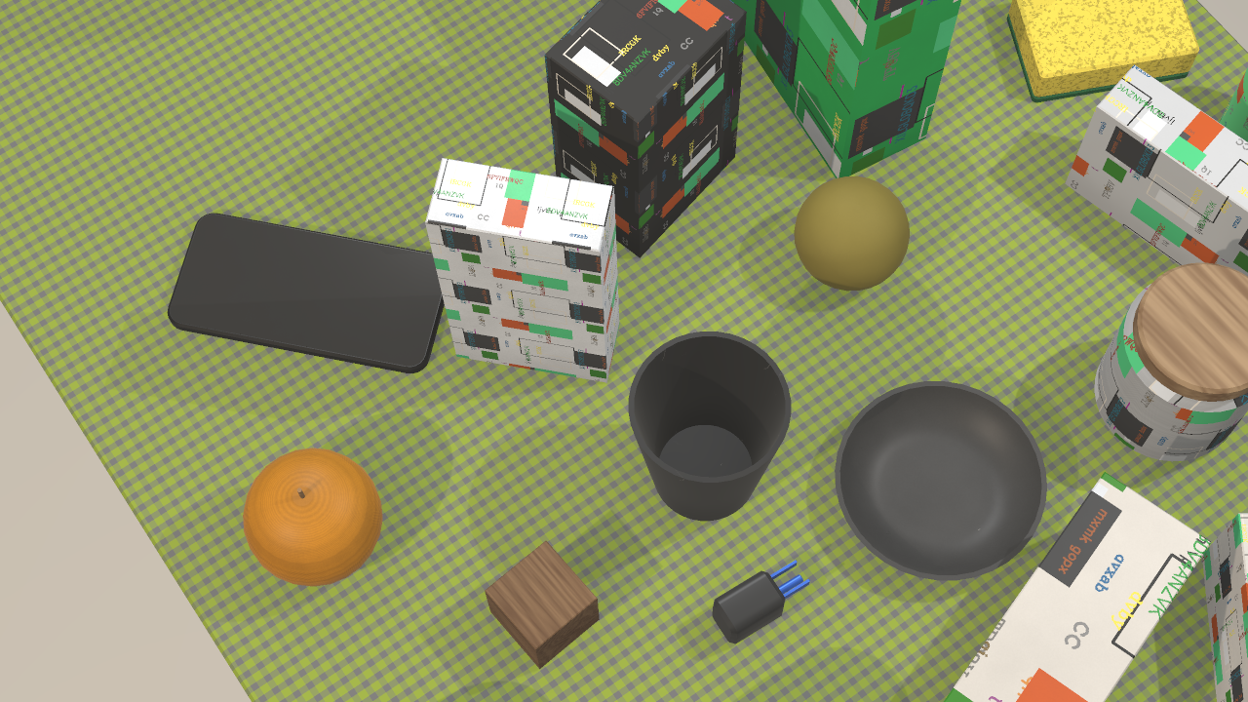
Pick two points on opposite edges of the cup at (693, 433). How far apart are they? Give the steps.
True span ≈ 9.8 cm
Endpoints: (658, 494), (747, 341)
Apparent span = sqrt((747 - 658)^2 + (494 - 341)^2) = 177 px
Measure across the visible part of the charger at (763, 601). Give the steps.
True span ≈ 2.6 cm
Endpoints: (748, 578), (774, 619)
Apparent span = sqrt((774 - 748)^2 + (619 - 578)^2) = 49 px
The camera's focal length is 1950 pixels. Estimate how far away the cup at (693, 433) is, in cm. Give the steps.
Distance = focal length * true span / apparent span = 1950 * 9.8 / 177 = 108.0 cm
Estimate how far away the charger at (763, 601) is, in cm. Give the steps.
Distance = focal length * true span / apparent span = 1950 * 2.6 / 49 = 103.5 cm
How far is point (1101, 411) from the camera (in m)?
1.113
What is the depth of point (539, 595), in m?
1.040
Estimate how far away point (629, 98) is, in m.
1.023
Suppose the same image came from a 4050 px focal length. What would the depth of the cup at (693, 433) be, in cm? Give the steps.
Distance = focal length * true span / apparent span = 4050 * 9.8 / 177 = 224.2 cm
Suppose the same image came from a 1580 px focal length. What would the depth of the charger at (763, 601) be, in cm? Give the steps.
Distance = focal length * true span / apparent span = 1580 * 2.6 / 49 = 83.8 cm
